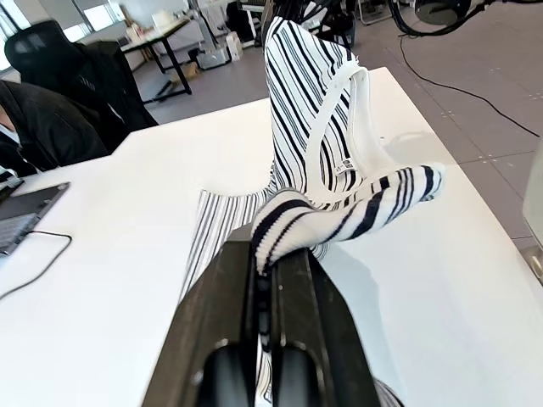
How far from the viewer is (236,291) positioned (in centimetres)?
6.0

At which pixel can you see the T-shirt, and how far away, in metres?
(280, 224), 0.072 metres

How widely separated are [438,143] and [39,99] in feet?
3.75

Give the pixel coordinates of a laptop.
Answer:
(21,217)

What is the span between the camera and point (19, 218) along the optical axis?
0.67 m

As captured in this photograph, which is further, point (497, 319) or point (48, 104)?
point (48, 104)

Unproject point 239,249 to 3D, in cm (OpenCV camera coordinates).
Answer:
(-0.9, 0.9, 7.0)

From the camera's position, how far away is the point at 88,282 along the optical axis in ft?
1.45

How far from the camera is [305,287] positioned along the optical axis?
6.1cm

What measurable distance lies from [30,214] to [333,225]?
0.90 meters

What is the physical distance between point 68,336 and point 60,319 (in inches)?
1.79

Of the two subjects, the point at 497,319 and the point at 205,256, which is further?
the point at 205,256

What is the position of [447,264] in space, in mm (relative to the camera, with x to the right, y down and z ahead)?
(202, 55, 299)

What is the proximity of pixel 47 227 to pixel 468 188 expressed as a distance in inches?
33.55

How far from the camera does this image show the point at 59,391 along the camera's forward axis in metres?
0.32

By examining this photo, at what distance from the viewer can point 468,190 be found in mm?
358

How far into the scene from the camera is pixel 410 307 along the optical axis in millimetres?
279

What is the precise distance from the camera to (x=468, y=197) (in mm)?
352
